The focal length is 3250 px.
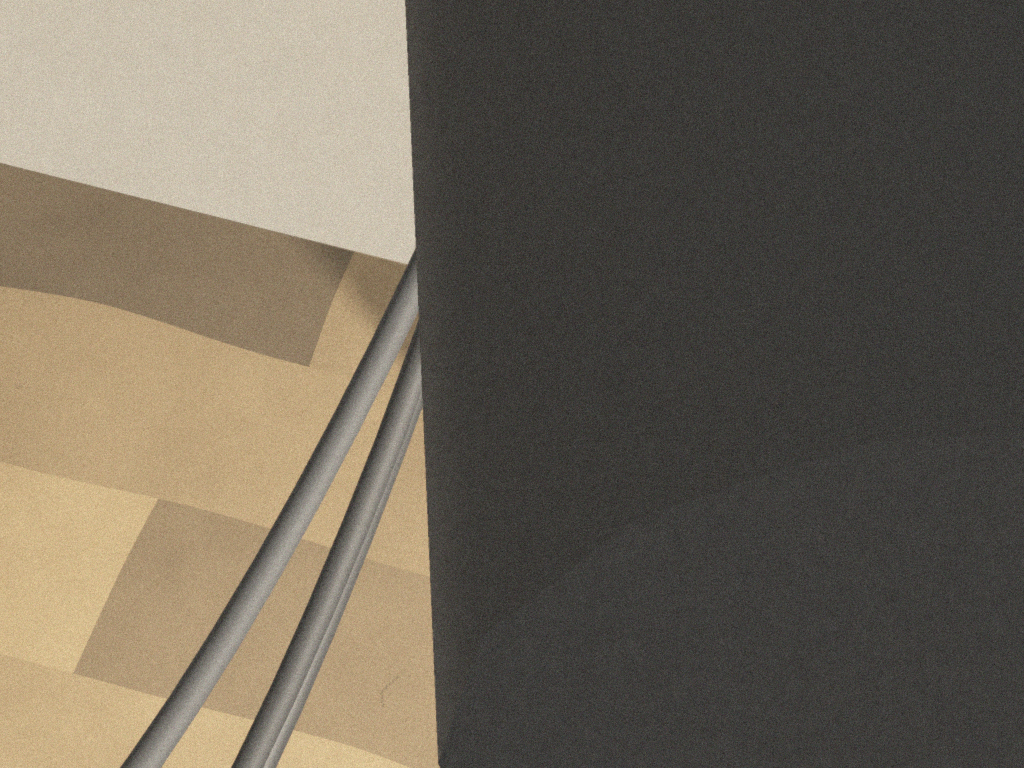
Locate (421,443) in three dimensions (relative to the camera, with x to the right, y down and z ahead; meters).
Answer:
(-0.026, 0.017, 0.934)

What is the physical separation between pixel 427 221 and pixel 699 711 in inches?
2.36

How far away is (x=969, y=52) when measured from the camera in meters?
0.269

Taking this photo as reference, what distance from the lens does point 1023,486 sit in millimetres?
251

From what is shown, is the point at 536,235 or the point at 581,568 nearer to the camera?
the point at 581,568

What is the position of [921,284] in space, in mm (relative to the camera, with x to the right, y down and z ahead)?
(32, -8, 254)

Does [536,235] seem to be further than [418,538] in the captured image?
No

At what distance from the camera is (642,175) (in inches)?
10.67

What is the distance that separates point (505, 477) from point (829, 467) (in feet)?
0.108

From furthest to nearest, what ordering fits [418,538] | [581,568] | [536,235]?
[418,538] > [536,235] > [581,568]

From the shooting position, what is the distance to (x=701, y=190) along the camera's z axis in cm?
26.7

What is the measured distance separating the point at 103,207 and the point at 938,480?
0.760m

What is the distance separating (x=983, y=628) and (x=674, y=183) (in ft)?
0.146

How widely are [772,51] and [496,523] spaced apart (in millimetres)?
46

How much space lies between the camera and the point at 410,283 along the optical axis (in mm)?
615

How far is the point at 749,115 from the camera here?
269 mm

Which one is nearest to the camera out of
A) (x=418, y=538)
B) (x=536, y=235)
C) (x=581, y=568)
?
(x=581, y=568)

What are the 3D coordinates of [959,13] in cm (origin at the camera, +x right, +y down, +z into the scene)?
(3.7, -3.1, 27.2)

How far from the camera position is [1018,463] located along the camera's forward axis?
24.8 cm

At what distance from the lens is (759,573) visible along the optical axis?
25.8 centimetres

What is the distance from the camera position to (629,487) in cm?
25.4
